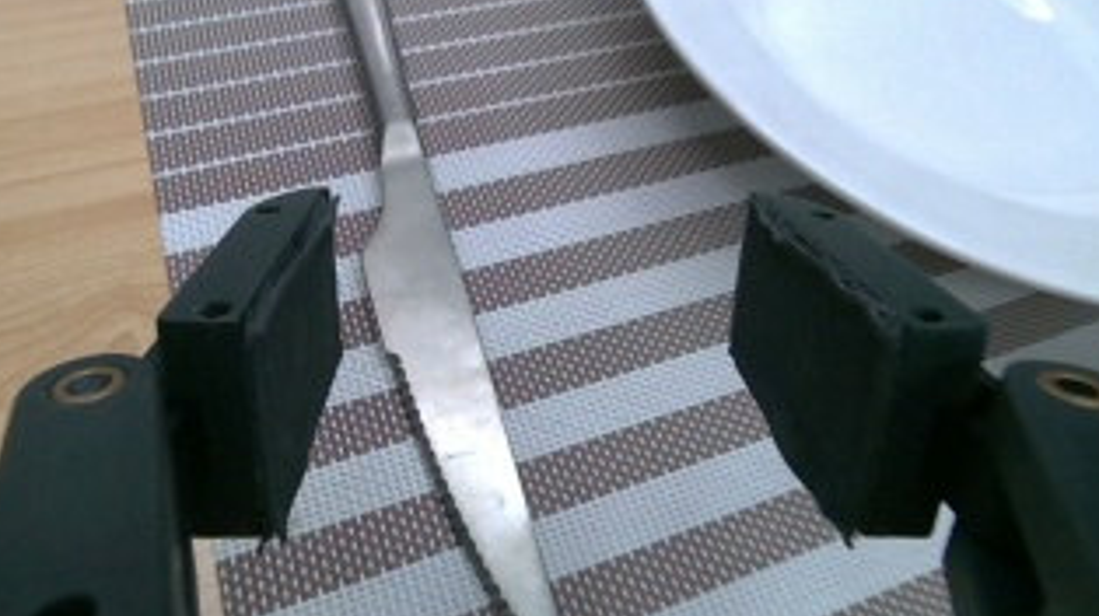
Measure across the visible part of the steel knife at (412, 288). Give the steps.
Real size ≈ 2.0 cm
Opposite edges: (374, 299), (461, 274)
Size in the image = sqrt((461 - 374)^2 + (299 - 274)^2) = 91 px
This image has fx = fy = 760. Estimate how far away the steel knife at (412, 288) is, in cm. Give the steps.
Distance = focal length * real size / size in the image = 760 * 2.0 / 91 = 16.7 cm
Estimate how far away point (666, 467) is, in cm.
15.4
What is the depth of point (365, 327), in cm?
16.5
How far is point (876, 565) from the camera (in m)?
0.147
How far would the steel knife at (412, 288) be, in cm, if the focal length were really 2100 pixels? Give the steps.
Distance = focal length * real size / size in the image = 2100 * 2.0 / 91 = 46.2 cm
